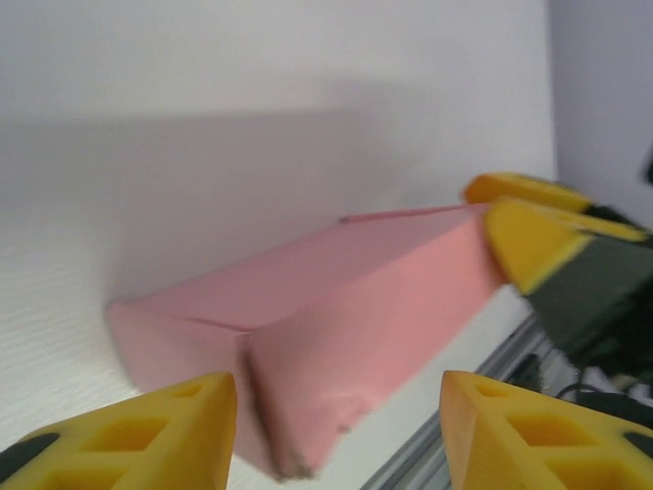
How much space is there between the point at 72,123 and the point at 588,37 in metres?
0.64

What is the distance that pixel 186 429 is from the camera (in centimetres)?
6.7

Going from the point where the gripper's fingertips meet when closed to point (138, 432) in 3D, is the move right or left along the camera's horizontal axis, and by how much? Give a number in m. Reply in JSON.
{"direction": "left", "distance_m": 0.036}

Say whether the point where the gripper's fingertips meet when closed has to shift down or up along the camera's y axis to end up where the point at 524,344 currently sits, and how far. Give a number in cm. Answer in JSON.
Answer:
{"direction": "down", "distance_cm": 8.2}

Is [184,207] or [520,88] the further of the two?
[520,88]

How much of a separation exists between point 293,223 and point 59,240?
0.12 meters

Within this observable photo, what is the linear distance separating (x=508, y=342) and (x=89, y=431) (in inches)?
18.71

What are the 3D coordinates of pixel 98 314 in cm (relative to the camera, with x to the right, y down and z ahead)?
(-9.1, 2.8, 16.0)

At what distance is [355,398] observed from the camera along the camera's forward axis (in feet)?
0.40

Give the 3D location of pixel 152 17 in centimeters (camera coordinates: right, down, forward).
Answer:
(-7.4, -9.8, 17.1)

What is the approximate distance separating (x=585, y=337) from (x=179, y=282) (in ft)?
0.58

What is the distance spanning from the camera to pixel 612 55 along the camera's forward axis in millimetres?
531

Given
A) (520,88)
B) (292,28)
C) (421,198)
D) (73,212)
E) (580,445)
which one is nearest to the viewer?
(580,445)

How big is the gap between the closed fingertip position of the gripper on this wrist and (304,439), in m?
0.03

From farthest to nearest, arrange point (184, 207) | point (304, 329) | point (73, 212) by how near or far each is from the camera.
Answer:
point (184, 207) > point (73, 212) > point (304, 329)

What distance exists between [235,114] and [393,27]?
16.2cm

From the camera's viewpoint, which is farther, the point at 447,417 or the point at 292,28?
the point at 292,28

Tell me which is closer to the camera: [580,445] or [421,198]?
[580,445]

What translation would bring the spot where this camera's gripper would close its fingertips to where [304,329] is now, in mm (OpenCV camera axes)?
(-7, -11, 18)

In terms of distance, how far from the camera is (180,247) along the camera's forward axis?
0.18 meters

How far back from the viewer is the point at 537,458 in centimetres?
5.7

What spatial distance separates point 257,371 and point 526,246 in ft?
0.37

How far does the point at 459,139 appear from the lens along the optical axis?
0.37 metres

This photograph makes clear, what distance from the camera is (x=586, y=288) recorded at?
6.05 inches

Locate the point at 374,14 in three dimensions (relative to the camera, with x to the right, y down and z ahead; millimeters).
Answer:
(36, -160, 276)

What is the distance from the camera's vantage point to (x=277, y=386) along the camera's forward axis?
0.340 feet

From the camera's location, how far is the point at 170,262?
0.593ft
